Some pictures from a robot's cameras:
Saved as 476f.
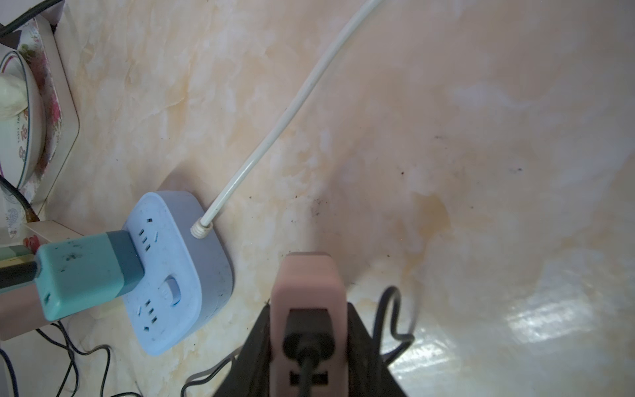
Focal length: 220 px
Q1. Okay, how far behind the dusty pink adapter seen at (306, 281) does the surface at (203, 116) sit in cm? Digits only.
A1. 10.5

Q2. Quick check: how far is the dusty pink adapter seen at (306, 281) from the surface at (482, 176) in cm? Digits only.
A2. 8.8

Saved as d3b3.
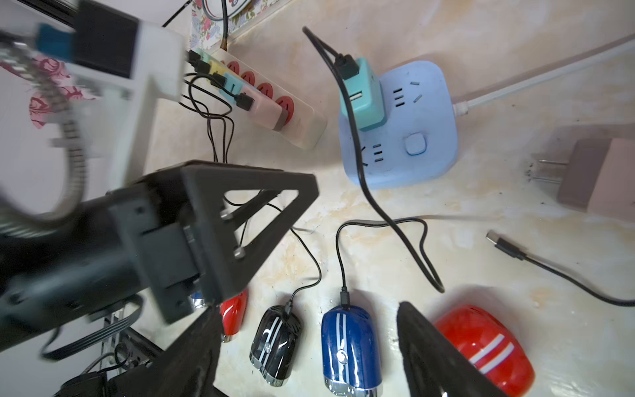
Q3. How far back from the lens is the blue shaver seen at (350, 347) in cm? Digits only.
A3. 20.3

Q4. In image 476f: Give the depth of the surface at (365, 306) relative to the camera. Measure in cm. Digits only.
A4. 12.4

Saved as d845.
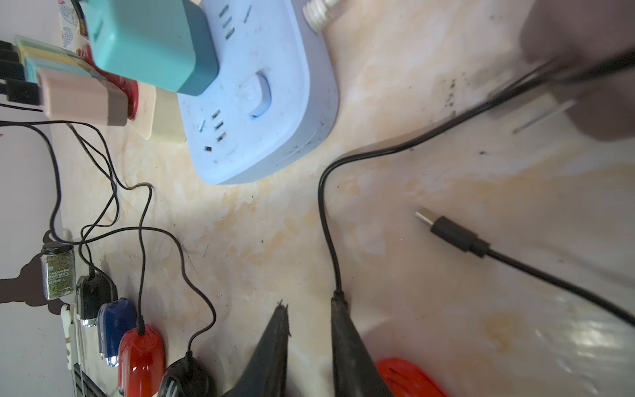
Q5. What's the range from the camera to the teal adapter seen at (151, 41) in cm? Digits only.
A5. 9.5

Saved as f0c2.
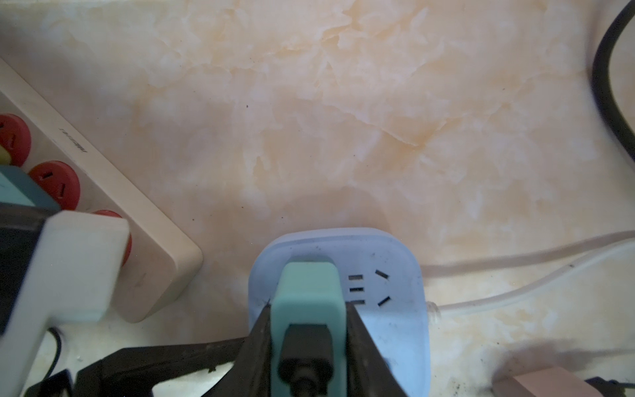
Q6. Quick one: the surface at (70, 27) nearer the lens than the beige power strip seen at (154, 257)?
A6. No

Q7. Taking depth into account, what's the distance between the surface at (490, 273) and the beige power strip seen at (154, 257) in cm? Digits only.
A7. 21.7

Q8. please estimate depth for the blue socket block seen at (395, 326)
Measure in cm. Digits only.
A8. 12.4

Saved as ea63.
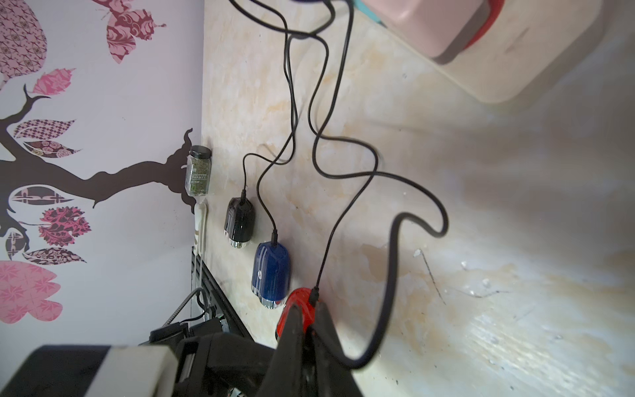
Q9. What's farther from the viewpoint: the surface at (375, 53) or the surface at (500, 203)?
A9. surface at (375, 53)

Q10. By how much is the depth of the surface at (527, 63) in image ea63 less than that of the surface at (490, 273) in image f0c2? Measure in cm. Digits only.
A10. 5.6

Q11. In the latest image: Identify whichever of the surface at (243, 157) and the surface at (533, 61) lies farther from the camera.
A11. surface at (243, 157)

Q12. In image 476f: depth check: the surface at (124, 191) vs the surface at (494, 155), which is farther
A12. surface at (124, 191)

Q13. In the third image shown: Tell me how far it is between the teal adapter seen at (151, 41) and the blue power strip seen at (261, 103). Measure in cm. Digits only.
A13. 5.1

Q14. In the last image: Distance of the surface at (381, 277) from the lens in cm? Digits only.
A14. 18.3

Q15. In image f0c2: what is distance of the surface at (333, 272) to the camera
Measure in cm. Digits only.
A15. 10.0

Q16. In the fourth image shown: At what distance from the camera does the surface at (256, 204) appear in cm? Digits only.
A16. 16.1

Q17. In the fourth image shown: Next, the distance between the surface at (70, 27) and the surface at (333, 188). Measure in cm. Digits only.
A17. 24.0

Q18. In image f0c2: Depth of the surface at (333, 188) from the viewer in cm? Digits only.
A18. 15.9

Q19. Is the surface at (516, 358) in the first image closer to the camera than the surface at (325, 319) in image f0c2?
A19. No

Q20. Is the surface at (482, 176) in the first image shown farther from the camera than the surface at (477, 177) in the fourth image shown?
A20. No

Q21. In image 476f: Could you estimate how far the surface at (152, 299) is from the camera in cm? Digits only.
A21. 16.6

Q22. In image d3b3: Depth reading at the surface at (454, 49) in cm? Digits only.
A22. 20.8

